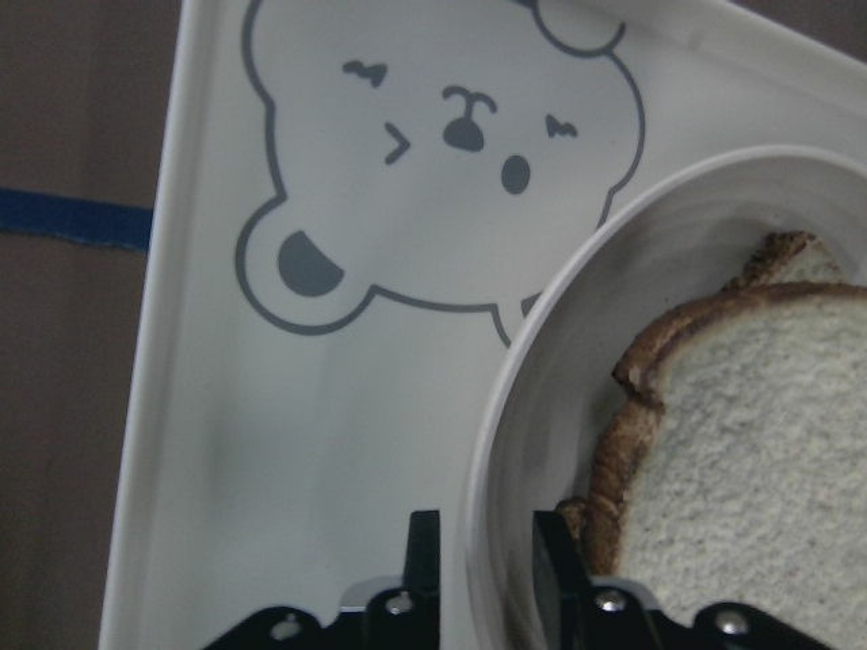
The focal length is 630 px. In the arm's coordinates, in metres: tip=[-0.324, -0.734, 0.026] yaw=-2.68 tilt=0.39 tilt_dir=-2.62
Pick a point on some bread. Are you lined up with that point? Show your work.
Bread: pixel (726, 494)
Going straight down, the gripper lands at: (468, 536)
Error right in the picture ≈ 0.062 m
Error up in the picture ≈ 0.012 m
Picture right, in the arm's axes = (cos(yaw), sin(yaw)) = (cos(-2.68), sin(-2.68)) = (-0.895, -0.445)
Picture up, in the arm's axes = (-sin(yaw), cos(yaw)) = (0.445, -0.895)
Move = error right × picture right + error up × picture up = 0.062 × (-0.895, -0.445) + 0.012 × (0.445, -0.895) = (-0.050, -0.038) m
New position = tip + move = (-0.324, -0.734) + (-0.050, -0.038) = (-0.374, -0.772) m
Length of the move = √((-0.050)² + (-0.038)²) = 0.063 m
Lined up (within 0.02 m)? 0.063 ≥ 0.02, so no
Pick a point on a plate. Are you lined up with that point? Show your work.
Plate: pixel (687, 236)
Going straight down, the gripper lands at: (468, 536)
Error right in the picture ≈ 0.072 m
Error up in the picture ≈ 0.080 m
Picture right, in the arm's axes = (cos(yaw), sin(yaw)) = (cos(-2.68), sin(-2.68)) = (-0.895, -0.445)
Picture up, in the arm's axes = (-sin(yaw), cos(yaw)) = (0.445, -0.895)
Move = error right × picture right + error up × picture up = 0.072 × (-0.895, -0.445) + 0.080 × (0.445, -0.895) = (-0.029, -0.104) m
New position = tip + move = (-0.324, -0.734) + (-0.029, -0.104) = (-0.353, -0.838) m
Length of the move = √((-0.029)² + (-0.104)²) = 0.108 m
Lined up (within 0.02 m)? 0.108 ≥ 0.02, so no
